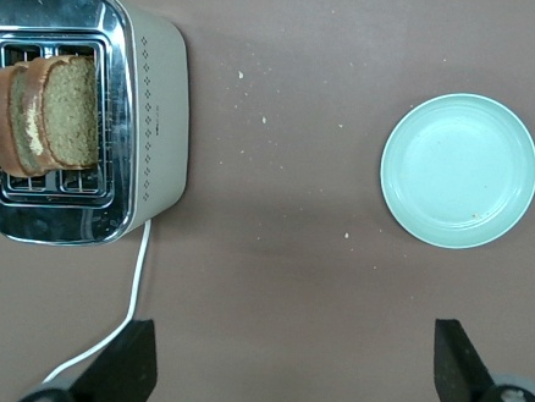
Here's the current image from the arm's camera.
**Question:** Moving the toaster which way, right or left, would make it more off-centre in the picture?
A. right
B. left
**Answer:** B

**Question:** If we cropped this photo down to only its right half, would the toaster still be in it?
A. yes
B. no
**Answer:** B

